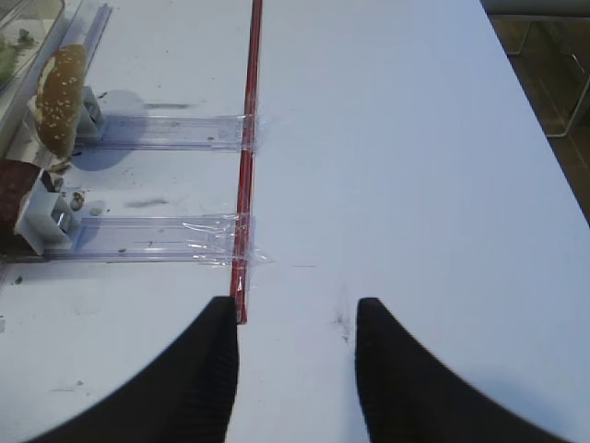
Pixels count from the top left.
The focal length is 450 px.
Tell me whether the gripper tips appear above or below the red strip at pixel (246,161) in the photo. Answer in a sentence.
The gripper tips appear below the red strip at pixel (246,161) in the photo.
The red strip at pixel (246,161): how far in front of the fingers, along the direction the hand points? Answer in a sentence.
Looking down the gripper's axis, the fingertips are behind the red strip at pixel (246,161) by 270 mm.
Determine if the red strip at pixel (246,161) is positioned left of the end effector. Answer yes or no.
yes
